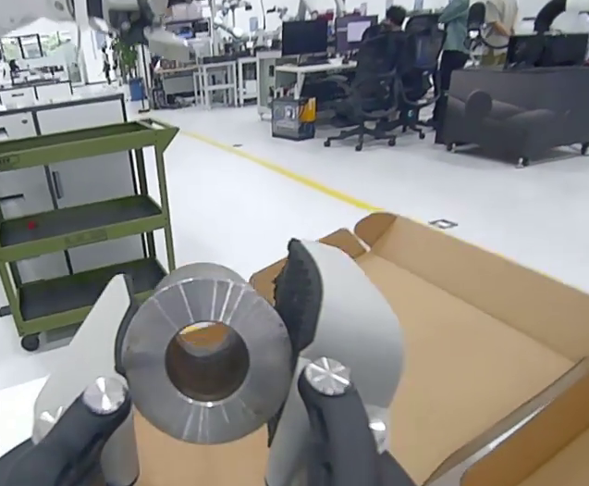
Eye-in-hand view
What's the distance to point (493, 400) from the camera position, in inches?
17.0 in
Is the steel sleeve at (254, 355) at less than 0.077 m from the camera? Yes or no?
No
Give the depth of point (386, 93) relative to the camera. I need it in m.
3.944 m
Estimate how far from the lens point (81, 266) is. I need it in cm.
178.0 cm
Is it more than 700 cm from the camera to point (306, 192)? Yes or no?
No
